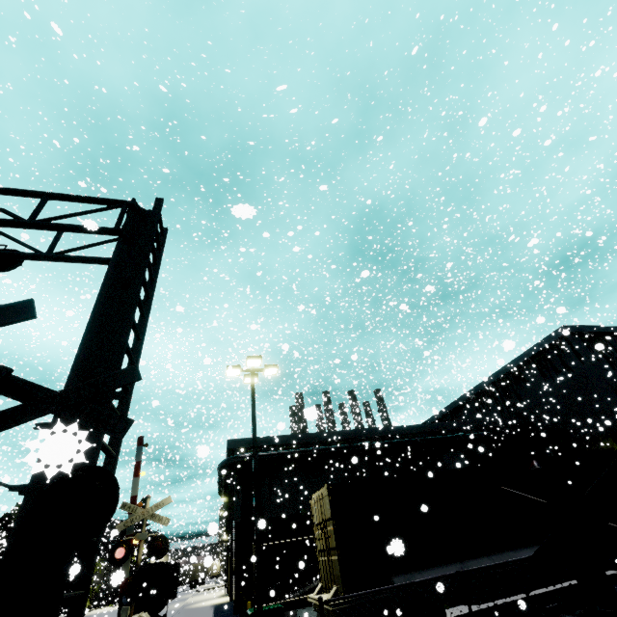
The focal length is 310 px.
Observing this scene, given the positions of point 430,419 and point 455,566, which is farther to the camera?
point 430,419

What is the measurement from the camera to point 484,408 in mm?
38500

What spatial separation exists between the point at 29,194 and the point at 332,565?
1175 cm

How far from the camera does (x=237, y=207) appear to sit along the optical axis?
1996 millimetres

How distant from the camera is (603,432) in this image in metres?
26.4

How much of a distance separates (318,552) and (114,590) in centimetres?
6890

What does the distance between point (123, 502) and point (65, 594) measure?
1122 cm

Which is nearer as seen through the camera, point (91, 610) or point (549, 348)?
point (549, 348)

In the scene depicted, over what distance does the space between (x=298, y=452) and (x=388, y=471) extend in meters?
8.63

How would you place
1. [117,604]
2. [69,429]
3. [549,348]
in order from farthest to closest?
[117,604]
[549,348]
[69,429]

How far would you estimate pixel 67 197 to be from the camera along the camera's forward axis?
6.07 m

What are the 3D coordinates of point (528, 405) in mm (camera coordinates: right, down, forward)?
(23564, 10364, 33000)

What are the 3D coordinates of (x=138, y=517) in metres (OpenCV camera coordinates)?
(-6.49, 7.97, 11.77)

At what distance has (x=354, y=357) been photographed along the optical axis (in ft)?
23.7

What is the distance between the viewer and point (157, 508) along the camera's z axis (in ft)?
39.6

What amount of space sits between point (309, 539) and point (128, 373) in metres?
25.5

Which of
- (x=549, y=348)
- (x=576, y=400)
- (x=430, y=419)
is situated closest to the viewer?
(x=576, y=400)

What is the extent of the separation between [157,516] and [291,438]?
15.7m

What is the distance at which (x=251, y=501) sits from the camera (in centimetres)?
2350

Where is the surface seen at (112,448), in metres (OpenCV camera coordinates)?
(-2.73, 1.95, 4.30)

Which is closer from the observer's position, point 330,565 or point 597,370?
point 330,565

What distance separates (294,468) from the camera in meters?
26.1

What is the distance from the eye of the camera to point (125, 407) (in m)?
4.67
